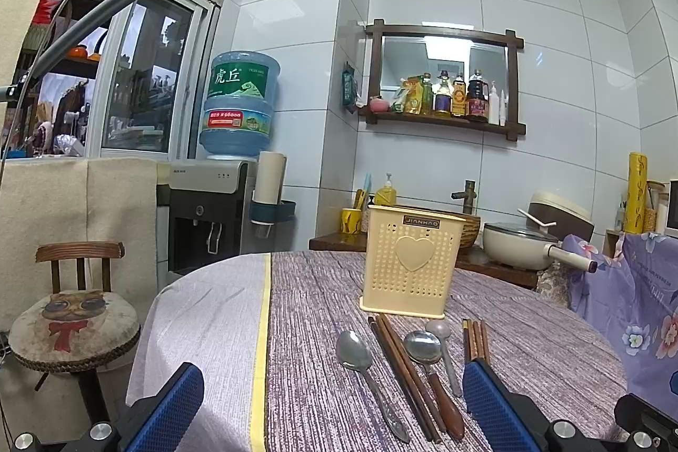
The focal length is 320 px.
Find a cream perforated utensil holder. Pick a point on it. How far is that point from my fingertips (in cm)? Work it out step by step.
Where the fingertips would meet: at (332, 355), depth: about 13.1 cm
Cream perforated utensil holder: at (412, 246), depth: about 44.6 cm
Ahead = object depth - fingertip depth = 44.6 - 13.1 = 31.5 cm
Right of the fingertips: about 11.2 cm
Down from the fingertips: about -6.9 cm
Distance = sqrt(ahead^2 + right^2 + down^2) = sqrt(31.5^2 + 11.2^2 + (-6.9)^2) = 34.1 cm
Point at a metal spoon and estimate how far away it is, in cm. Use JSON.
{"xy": [421, 344], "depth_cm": 33.9}
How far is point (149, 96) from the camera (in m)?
0.927
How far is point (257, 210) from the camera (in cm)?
99.2
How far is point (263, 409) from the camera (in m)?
0.235
